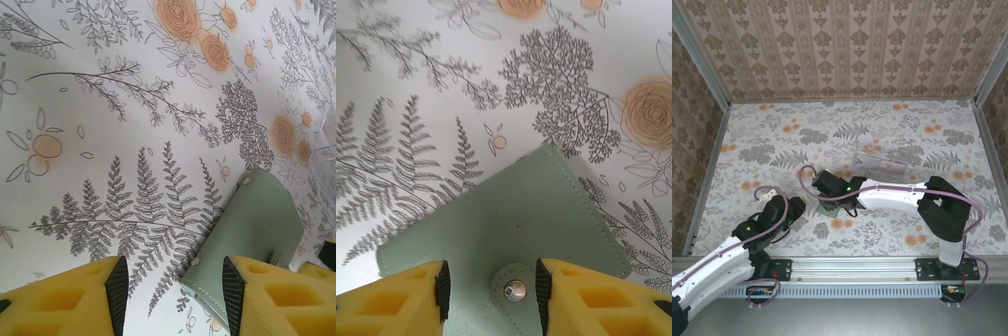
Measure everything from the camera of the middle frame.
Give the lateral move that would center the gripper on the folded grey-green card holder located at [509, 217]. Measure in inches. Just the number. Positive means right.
0.3
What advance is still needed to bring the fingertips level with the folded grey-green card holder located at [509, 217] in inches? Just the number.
1.5
